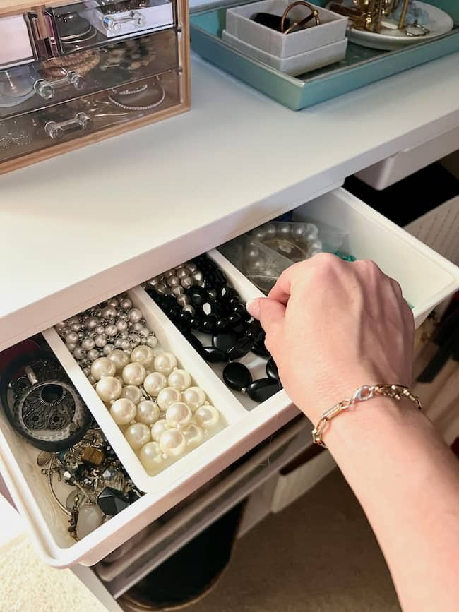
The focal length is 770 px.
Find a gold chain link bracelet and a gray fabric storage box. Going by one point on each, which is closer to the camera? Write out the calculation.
Gold chain link bracelet: at (361, 397), depth ≈ 43.7 cm
Gray fabric storage box: at (294, 61), depth ≈ 63.7 cm
Compare the depths: 43.7 < 63.7
Answer: gold chain link bracelet
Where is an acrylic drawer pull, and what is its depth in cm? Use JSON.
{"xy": [58, 82], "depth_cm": 54.8}
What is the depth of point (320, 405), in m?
0.446
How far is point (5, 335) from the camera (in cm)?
47.1
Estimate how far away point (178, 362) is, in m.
0.528
